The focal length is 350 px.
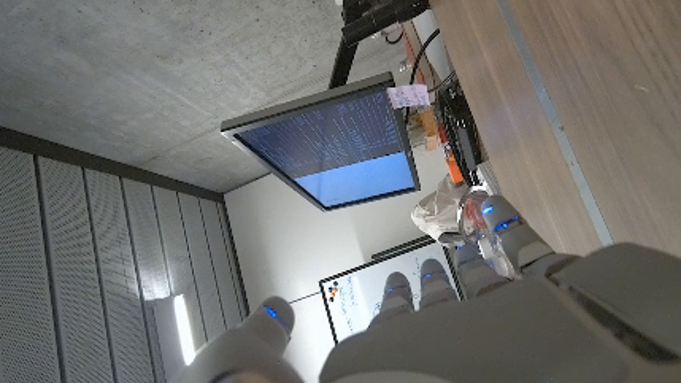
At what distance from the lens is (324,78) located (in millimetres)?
1760

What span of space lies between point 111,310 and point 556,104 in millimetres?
1856

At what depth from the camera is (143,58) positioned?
1341 millimetres

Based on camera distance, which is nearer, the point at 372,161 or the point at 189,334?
the point at 372,161

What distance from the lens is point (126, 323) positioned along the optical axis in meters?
1.623

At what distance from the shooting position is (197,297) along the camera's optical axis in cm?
208.7

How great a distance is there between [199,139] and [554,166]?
1899 mm

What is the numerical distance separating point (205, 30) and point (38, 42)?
19.28 inches

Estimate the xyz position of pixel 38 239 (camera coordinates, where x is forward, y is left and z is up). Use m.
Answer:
(1.432, 1.172, -0.176)

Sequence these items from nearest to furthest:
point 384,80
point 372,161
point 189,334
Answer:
point 384,80
point 372,161
point 189,334

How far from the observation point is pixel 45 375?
1.265 meters

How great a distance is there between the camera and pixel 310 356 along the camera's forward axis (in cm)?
223.0

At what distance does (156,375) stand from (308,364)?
90.0 cm

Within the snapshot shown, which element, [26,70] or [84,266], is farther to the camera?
[84,266]

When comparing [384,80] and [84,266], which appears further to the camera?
[84,266]

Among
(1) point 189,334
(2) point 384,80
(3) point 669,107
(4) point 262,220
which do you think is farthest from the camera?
(4) point 262,220

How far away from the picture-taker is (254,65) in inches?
60.68

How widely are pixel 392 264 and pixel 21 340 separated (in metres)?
1.581

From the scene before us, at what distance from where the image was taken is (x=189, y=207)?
231.1 centimetres

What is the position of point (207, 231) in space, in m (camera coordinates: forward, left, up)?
(2.384, 0.880, -0.250)

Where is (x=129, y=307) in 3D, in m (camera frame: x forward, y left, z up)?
(1.669, 0.979, -0.501)

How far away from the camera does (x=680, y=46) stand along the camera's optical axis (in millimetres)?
135

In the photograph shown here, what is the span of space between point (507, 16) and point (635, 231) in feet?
0.606
